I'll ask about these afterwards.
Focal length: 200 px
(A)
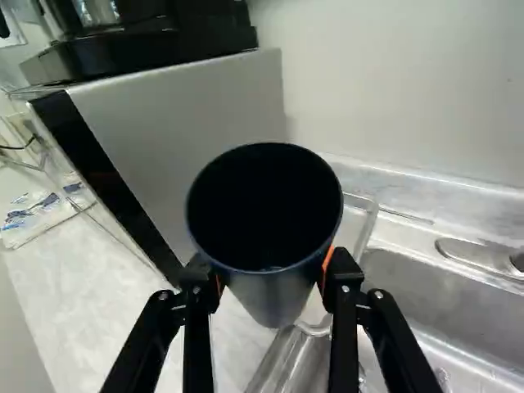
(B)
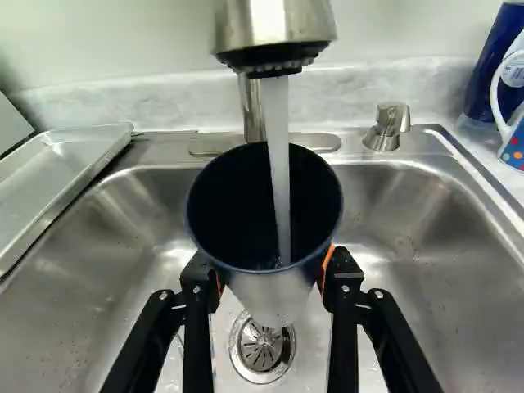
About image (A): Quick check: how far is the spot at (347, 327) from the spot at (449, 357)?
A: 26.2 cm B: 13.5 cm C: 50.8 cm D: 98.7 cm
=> C
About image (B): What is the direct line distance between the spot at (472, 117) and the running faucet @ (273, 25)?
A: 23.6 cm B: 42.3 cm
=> B
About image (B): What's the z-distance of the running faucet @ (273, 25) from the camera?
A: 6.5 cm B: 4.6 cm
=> A
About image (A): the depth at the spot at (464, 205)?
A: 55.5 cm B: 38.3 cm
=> B
